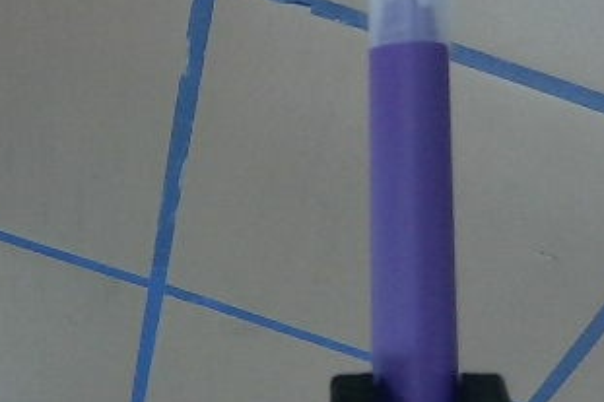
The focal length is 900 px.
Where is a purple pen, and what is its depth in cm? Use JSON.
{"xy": [408, 61], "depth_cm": 17.0}
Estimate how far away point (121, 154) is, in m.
0.47
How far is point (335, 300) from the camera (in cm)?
51.5
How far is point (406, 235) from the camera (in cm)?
16.1
